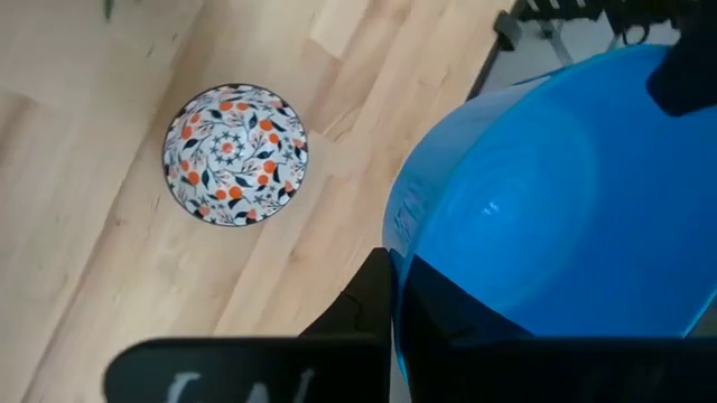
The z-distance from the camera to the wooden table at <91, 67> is 27 cm.
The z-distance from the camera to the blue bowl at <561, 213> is 15 cm.
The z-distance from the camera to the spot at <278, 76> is 35 cm.
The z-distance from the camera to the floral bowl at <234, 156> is 35 cm.
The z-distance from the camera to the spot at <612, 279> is 14 cm.
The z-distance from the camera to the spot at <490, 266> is 15 cm.
